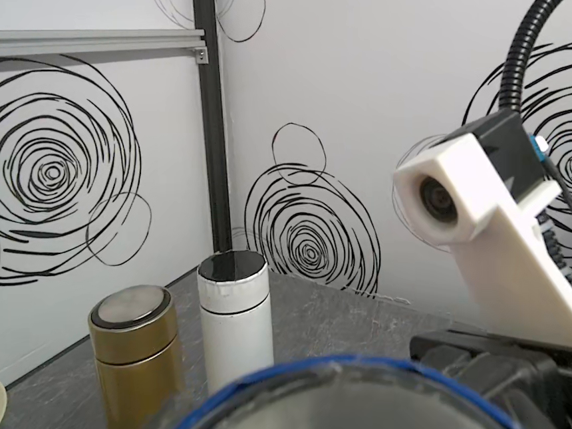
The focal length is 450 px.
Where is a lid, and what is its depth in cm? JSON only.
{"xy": [132, 319], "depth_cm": 34.3}
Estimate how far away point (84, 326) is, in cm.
71.4
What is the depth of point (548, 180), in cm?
17.2
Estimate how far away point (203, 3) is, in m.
0.848
